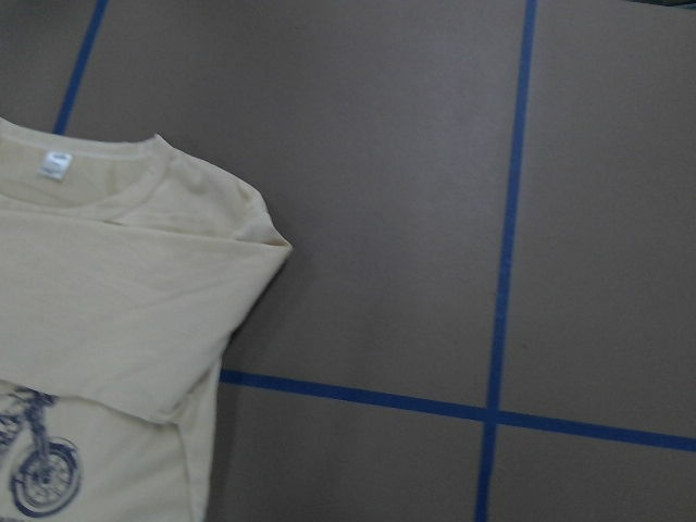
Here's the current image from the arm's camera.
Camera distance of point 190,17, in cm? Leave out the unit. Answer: 45.3
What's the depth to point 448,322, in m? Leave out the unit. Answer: 0.392
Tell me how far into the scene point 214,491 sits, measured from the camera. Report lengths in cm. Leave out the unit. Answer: 36.0
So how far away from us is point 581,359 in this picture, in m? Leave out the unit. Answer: 0.387
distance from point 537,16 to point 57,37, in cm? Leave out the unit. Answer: 43.4
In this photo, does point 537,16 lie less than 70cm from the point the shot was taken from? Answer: yes
